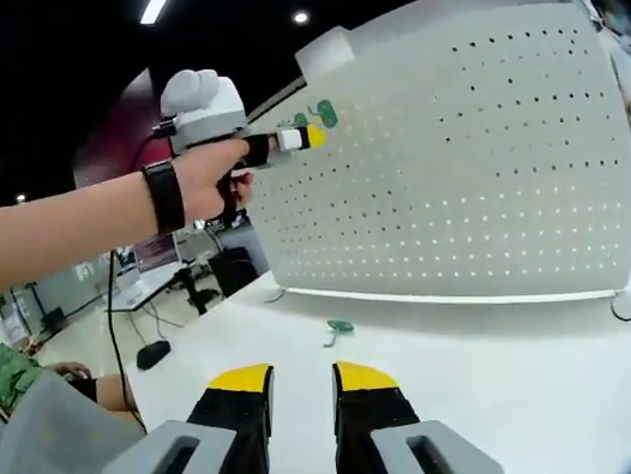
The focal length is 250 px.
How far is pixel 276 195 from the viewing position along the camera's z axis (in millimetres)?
486

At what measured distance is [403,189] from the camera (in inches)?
12.80

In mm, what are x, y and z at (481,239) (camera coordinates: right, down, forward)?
(216, 1, 278)

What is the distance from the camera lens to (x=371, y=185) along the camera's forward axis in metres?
0.354

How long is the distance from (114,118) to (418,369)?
3.402 feet

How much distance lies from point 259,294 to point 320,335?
291 mm

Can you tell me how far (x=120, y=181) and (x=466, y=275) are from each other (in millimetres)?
406

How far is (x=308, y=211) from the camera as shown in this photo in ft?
1.482

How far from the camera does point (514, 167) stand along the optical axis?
0.218m

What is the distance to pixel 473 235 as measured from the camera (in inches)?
11.21

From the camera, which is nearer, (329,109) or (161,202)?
(161,202)

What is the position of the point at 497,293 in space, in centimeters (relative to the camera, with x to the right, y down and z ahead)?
(25.8, 7.6, 28.4)

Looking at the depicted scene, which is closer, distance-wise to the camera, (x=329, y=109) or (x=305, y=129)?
(x=305, y=129)

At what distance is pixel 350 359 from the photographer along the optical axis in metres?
0.307

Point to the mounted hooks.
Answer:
(323, 112)

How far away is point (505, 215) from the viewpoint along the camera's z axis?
24.6cm

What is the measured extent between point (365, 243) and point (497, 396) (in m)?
0.297

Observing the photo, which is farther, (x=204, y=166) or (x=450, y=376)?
(x=450, y=376)
